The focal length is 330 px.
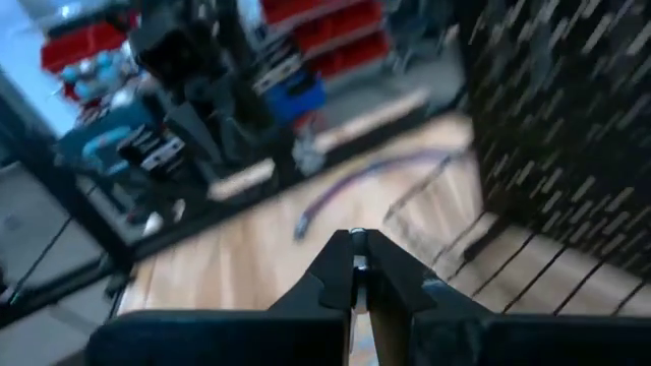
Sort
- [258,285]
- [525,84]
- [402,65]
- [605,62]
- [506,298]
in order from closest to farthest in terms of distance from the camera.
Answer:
[605,62] < [525,84] < [506,298] < [258,285] < [402,65]

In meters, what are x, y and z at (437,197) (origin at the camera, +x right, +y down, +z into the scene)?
(0.172, 0.020, 0.506)

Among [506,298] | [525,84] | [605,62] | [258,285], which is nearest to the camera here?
[605,62]

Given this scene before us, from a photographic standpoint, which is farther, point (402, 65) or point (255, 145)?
point (402, 65)

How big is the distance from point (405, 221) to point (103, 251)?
544mm

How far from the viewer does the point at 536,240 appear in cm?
38.3

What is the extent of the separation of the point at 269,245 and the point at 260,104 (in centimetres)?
30.8

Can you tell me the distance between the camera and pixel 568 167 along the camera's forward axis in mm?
313

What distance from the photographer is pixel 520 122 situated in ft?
1.041

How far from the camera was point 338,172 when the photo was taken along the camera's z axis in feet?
2.218

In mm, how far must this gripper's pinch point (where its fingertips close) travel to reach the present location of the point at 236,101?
222

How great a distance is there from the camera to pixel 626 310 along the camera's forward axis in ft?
0.959

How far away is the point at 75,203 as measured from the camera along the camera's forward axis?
55.4 centimetres

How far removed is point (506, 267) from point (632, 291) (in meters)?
0.105

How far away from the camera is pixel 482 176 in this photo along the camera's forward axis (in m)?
0.395

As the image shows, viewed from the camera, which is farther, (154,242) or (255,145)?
(154,242)

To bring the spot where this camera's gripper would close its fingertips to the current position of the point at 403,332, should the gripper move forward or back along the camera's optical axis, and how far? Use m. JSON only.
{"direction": "back", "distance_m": 0.045}

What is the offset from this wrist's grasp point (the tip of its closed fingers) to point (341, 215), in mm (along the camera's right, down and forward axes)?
(16, 33, 446)

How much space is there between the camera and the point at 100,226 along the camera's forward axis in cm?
58.5

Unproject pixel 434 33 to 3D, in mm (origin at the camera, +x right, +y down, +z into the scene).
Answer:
(1205, -1673, 3621)

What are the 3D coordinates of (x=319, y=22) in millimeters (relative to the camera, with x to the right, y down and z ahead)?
(-59, -1644, 3339)

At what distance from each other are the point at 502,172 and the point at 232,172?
294mm

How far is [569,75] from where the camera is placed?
10.46 inches

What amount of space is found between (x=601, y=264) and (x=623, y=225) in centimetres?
5.4

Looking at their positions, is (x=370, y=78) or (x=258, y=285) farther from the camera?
(x=370, y=78)

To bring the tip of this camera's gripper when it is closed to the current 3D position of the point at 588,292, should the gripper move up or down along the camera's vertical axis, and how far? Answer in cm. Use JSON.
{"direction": "down", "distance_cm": 8.6}

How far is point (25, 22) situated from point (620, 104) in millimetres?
4509
